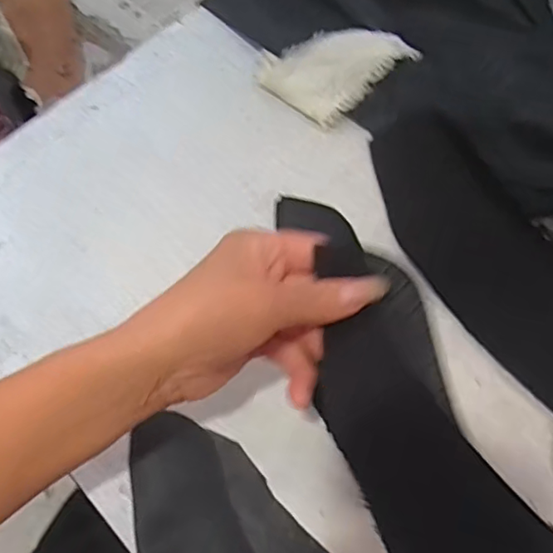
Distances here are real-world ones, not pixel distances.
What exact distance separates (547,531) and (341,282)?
0.175 m

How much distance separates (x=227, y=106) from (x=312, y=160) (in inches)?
3.25

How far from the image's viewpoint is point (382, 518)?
0.304 meters

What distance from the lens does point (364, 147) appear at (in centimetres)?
41.8

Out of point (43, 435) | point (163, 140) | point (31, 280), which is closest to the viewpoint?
point (43, 435)

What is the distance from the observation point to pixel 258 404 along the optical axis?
0.345 meters

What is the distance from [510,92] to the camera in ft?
1.261

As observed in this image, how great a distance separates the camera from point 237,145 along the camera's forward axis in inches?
16.92

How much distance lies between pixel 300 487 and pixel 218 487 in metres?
0.046

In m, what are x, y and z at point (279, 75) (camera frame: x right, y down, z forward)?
(0.002, -0.148, 0.431)

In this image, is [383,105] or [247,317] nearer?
[247,317]

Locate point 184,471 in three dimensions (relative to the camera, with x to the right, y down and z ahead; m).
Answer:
(-0.053, 0.111, 0.334)

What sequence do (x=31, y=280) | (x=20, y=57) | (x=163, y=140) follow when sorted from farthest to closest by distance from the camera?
(x=20, y=57), (x=163, y=140), (x=31, y=280)

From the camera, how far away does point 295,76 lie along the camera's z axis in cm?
42.7

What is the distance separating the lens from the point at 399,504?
304 mm

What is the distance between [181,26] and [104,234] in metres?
0.197

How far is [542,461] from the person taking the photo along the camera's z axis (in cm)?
32.5

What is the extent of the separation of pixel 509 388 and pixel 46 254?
309mm

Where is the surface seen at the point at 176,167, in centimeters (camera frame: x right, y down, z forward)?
(-7.3, -7.9, 42.5)

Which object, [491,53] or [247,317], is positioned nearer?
[247,317]

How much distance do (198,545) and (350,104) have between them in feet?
1.006

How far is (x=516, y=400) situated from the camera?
1.110ft

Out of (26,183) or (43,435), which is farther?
(26,183)
